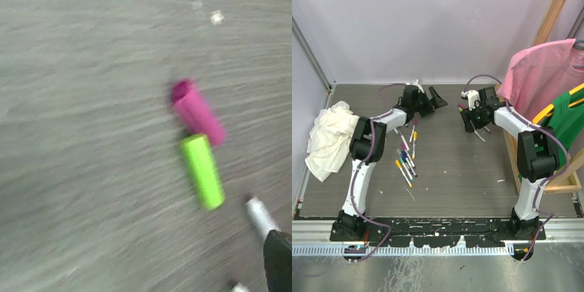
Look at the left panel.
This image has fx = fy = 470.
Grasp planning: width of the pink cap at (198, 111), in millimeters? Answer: About 15 mm across.
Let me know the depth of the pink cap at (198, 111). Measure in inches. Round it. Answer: That's 9 in.
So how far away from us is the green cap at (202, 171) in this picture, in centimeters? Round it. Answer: 24 cm.
